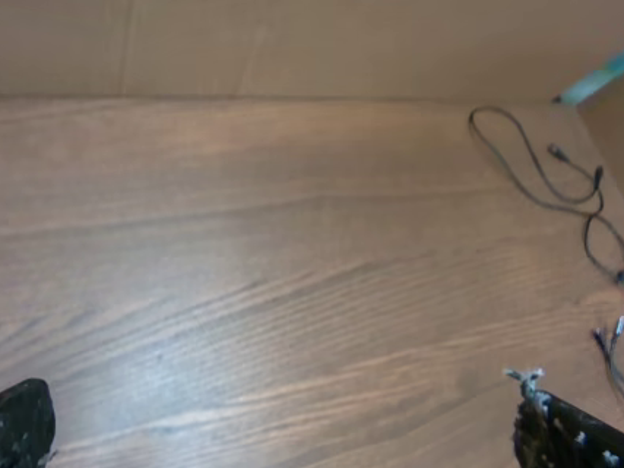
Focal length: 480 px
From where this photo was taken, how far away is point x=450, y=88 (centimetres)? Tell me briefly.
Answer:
Point x=450, y=88 appears at a camera distance of 79.5 cm.
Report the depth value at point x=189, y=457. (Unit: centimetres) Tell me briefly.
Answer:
Along the camera's viewing axis, point x=189, y=457 is 44.9 cm out.
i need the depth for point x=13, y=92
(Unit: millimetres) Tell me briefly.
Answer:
The z-distance from the camera to point x=13, y=92 is 515 mm.
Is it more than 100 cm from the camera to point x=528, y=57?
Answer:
nope
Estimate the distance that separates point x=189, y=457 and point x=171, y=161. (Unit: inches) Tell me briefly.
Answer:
The segment joining point x=189, y=457 and point x=171, y=161 has a length of 13.0 in.
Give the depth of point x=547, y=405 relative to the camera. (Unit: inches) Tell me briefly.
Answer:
The depth of point x=547, y=405 is 3.4 in.
